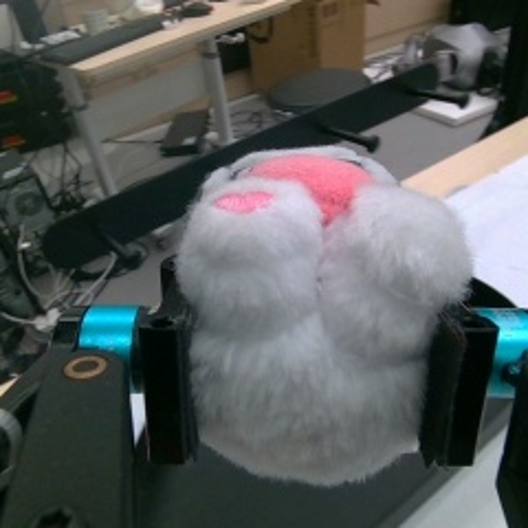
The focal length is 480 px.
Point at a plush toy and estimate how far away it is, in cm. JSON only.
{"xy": [324, 260], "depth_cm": 8.3}
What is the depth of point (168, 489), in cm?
30.3
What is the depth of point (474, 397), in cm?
7.8
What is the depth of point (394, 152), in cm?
196.2
